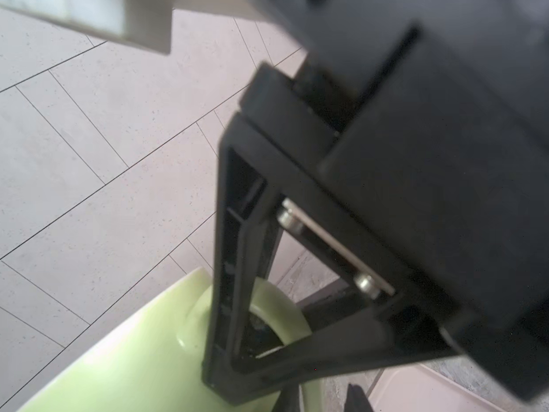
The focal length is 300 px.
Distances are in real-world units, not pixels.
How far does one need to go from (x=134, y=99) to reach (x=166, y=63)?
0.230ft

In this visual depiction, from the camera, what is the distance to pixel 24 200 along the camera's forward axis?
0.41m

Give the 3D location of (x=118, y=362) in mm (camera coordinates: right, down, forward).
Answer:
(-48, 46, 97)

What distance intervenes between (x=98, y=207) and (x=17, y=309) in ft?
0.48

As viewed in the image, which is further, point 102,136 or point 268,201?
point 102,136

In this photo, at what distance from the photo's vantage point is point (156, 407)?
9.5cm

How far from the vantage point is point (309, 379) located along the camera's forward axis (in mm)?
75

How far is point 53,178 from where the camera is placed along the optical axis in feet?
1.39

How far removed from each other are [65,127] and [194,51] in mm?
206

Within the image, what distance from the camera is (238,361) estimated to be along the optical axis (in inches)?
3.54

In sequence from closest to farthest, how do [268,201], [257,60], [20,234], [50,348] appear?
[268,201], [20,234], [50,348], [257,60]

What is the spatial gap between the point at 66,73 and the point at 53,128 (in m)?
0.07

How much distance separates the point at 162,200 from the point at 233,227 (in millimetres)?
458

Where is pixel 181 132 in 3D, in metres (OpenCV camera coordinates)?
(-0.142, -0.106, 0.507)

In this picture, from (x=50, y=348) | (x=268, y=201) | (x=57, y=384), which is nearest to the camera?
(x=268, y=201)

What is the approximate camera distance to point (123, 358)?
98 mm

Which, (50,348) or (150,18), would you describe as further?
(50,348)

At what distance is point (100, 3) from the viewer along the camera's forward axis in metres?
0.08

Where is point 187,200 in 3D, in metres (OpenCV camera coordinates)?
(-0.141, -0.005, 0.524)

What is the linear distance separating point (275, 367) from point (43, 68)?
0.47 meters

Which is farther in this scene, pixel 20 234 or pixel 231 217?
pixel 20 234

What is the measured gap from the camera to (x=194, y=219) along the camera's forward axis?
534 millimetres

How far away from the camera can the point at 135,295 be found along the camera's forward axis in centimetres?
49.3
